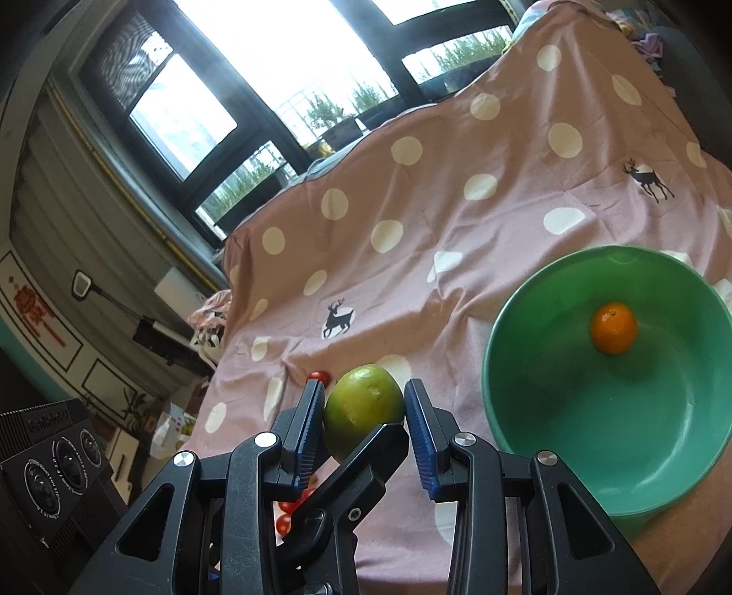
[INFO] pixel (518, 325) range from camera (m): 0.202
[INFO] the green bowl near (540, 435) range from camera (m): 0.176
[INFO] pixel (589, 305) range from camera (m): 0.197
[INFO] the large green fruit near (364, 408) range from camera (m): 0.104
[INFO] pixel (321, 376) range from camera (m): 0.375
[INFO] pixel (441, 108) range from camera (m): 0.468
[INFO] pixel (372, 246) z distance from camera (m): 0.525
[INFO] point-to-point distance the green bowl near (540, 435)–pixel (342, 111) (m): 1.349
